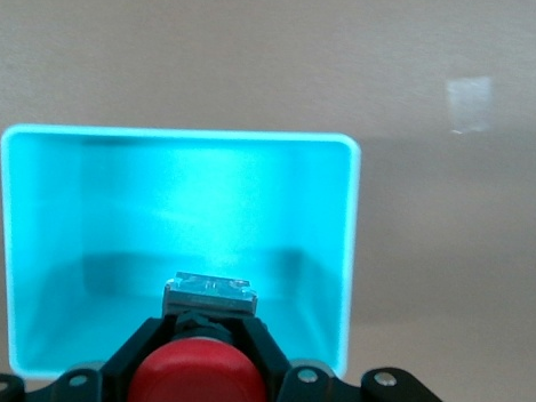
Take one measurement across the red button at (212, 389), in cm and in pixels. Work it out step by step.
True size ≈ 3.2 cm
Endpoints: (128, 389), (264, 389)
Size in pixels = 264 - 128 = 136 px
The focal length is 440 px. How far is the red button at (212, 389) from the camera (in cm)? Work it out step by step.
Depth = focal length * true size / size in pixels = 440 * 3.2 / 136 = 10.4 cm
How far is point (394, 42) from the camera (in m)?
0.25
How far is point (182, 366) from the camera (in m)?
0.10
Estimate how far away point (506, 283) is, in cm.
26.9
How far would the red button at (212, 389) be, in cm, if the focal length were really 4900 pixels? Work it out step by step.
Depth = focal length * true size / size in pixels = 4900 * 3.2 / 136 = 115.3 cm
